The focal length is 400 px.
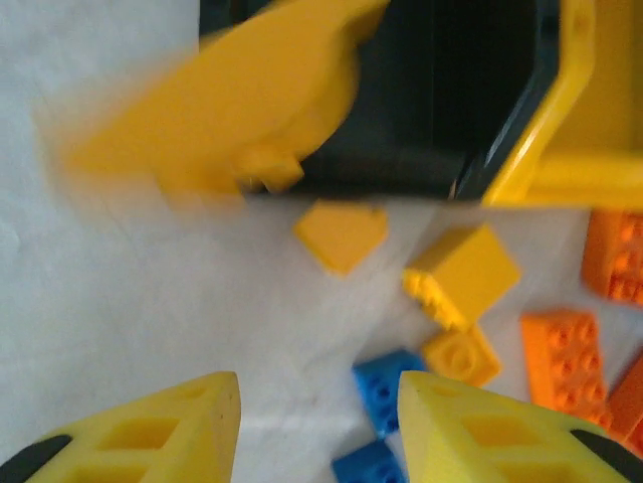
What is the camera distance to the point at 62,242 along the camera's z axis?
0.182m

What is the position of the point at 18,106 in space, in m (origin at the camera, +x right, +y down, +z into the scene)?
(-0.136, -0.063, 0.179)

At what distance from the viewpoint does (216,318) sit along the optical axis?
193 mm

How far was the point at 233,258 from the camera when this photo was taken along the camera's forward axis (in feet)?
0.637

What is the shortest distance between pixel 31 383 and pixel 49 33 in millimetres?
162

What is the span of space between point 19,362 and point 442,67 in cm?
24.6

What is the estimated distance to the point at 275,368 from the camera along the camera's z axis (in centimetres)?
19.7

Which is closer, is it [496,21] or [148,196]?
[496,21]

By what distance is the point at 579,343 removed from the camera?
7.93 inches

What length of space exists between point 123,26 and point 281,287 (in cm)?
14.6

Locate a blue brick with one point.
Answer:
[387,387]

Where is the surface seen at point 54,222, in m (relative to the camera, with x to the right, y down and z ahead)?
(-0.121, -0.009, 0.181)

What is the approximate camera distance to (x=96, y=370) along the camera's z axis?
0.184 m

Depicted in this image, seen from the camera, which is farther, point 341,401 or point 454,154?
point 341,401

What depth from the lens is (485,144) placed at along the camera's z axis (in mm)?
161

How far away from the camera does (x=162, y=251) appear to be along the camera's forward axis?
189 mm

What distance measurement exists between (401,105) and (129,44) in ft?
0.448

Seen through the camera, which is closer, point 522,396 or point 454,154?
point 454,154
